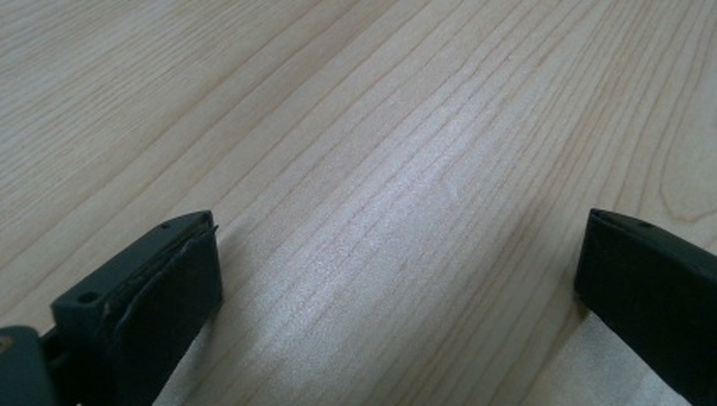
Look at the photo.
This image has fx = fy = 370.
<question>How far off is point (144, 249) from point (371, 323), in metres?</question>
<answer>0.056 metres</answer>
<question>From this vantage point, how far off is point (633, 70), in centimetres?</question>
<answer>12.1 centimetres</answer>
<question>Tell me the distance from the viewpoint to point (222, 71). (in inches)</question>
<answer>4.8 inches</answer>
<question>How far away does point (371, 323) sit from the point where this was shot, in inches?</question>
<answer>3.7 inches</answer>
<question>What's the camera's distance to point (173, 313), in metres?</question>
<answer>0.067 metres</answer>
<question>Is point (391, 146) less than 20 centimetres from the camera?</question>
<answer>yes</answer>
